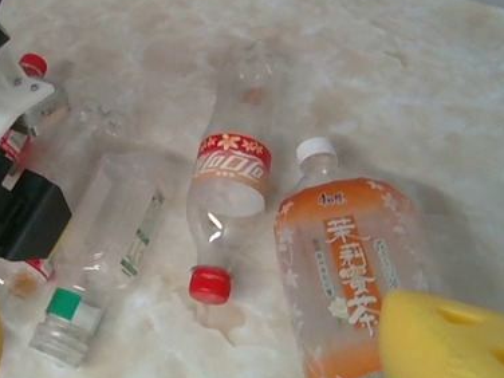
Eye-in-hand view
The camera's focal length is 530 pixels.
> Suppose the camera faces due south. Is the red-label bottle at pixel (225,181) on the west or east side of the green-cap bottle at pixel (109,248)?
West
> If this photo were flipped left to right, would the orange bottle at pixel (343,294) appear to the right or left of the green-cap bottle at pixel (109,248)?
Left
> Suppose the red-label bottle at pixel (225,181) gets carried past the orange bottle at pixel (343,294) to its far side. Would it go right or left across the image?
Right
